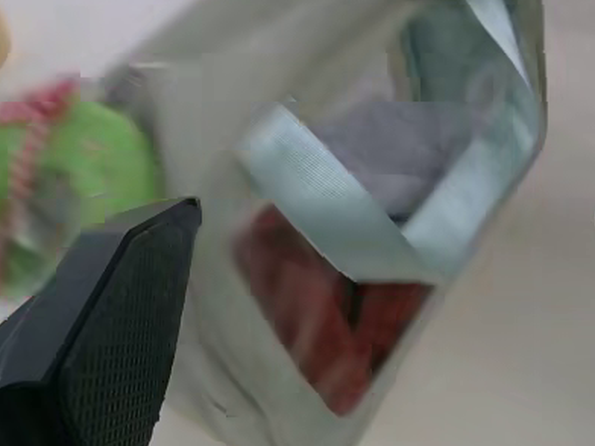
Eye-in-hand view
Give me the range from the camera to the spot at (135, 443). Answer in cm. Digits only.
7.8
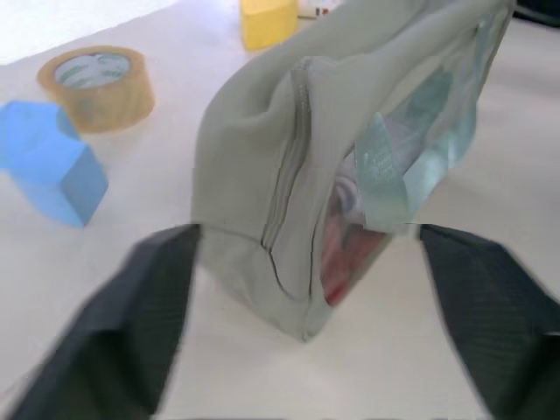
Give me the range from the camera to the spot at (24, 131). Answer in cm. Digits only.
27.6
